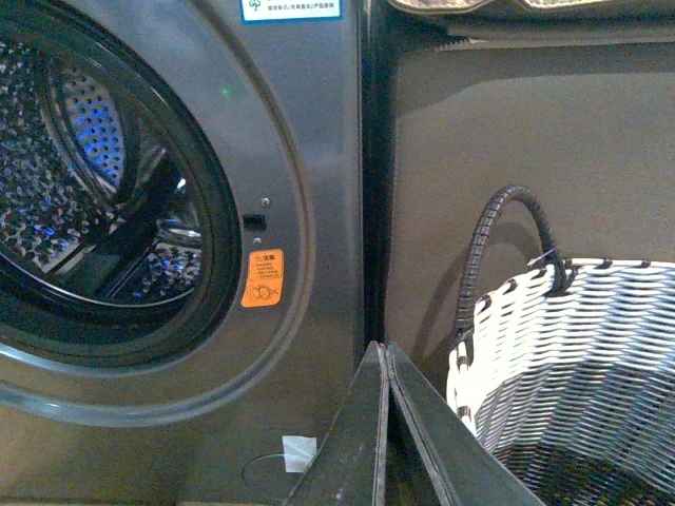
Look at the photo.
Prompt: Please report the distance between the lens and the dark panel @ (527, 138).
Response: The distance between the lens and the dark panel @ (527, 138) is 310 mm.

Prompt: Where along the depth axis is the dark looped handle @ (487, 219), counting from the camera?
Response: The image puts the dark looped handle @ (487, 219) at a depth of 263 mm.

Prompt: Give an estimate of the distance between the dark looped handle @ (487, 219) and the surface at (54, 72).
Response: The actual distance between the dark looped handle @ (487, 219) and the surface at (54, 72) is close to 807 mm.

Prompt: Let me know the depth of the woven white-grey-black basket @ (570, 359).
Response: The image puts the woven white-grey-black basket @ (570, 359) at a depth of 399 mm.

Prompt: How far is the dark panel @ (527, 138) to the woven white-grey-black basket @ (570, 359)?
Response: The dark panel @ (527, 138) and the woven white-grey-black basket @ (570, 359) sit about 222 mm from each other.

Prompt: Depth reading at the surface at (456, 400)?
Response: The camera's distance to the surface at (456, 400) comes out to 225 mm.

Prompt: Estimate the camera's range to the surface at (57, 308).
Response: Measured from the camera, the surface at (57, 308) is 501 mm away.

